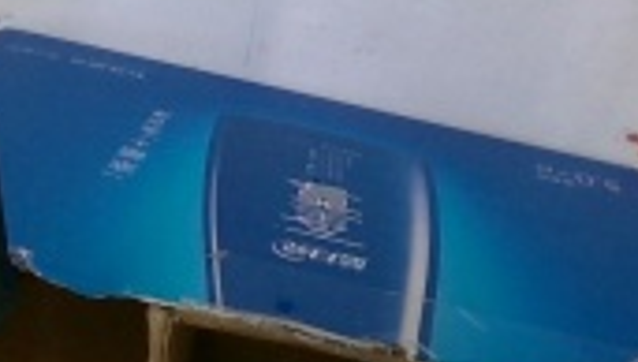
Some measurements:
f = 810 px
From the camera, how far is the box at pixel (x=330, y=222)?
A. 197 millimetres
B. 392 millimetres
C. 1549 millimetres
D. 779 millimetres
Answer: A.
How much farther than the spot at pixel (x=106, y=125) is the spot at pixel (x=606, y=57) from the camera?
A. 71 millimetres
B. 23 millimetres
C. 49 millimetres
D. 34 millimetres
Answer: A.
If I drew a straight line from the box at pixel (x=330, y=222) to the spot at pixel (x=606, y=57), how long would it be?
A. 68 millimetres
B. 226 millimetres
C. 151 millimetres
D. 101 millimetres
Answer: C.
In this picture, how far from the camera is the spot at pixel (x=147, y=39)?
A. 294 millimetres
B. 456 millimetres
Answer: A.
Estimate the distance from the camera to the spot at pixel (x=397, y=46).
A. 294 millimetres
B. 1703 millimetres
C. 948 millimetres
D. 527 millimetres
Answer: A.
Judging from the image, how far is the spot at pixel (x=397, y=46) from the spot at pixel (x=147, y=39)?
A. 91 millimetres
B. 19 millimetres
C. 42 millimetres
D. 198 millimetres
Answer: A.
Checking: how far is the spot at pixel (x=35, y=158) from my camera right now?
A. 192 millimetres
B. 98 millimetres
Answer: A.
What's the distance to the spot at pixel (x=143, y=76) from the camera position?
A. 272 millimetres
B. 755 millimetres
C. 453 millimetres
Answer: A.
